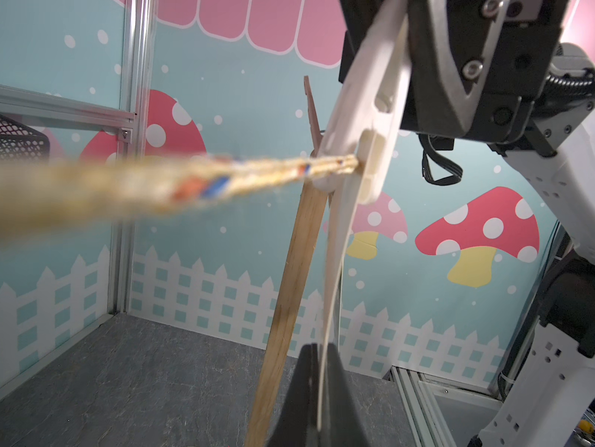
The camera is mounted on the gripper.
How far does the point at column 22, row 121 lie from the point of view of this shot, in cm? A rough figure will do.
Close to 40cm.
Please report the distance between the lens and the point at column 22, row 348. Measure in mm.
Roughly 486mm from the viewpoint.
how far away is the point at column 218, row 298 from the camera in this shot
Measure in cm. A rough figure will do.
67cm or so.
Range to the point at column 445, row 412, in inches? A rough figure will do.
The camera is 22in from the point at column 445, row 412.
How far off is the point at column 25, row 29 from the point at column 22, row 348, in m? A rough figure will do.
I'd say 0.48m.
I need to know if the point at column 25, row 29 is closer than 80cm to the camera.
yes
